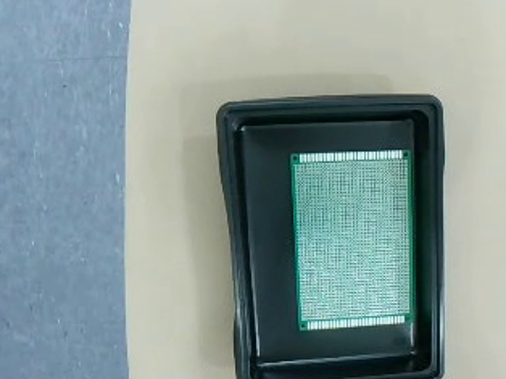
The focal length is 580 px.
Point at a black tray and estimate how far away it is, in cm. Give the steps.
Location: (284, 358)
Opposite edges: (233, 250), (442, 238)
Size in pixels = √((442 − 233)² + (250 − 238)²) = 209 px
Physical size ≈ 13.2 cm
Depth = focal length × physical size / size in pixels = 580 × 13.2 / 209 = 36.6 cm
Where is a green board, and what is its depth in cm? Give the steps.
Location: (352, 197)
Opposite edges: (350, 151), (358, 327)
Size in pixels = √((358 − 350)² + (327 − 151)²) = 176 px
Physical size ≈ 12.0 cm
Depth = focal length × physical size / size in pixels = 580 × 12.0 / 176 = 39.5 cm
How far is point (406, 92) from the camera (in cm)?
37.4
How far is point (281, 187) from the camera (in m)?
0.376
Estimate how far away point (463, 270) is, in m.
0.401
